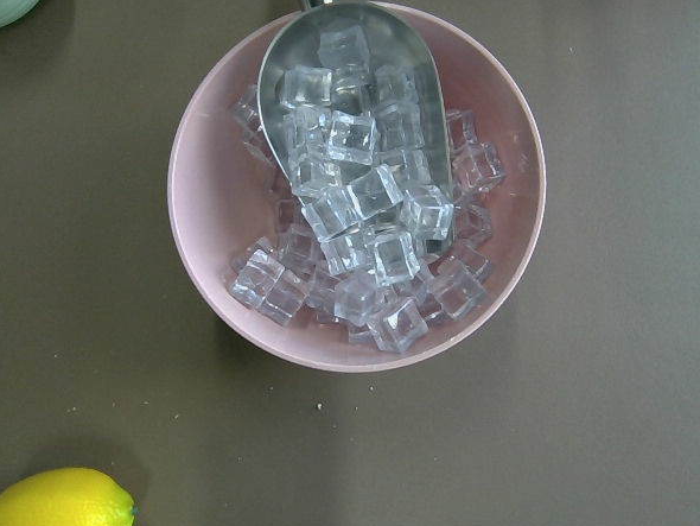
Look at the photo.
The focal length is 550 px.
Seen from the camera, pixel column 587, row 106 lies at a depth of 0.38 meters.
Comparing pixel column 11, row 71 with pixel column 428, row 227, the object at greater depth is pixel column 11, row 71.
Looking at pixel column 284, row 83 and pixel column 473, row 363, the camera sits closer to pixel column 284, row 83.
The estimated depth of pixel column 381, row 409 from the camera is 0.37 meters.
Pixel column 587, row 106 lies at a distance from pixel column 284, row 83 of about 0.22 meters.
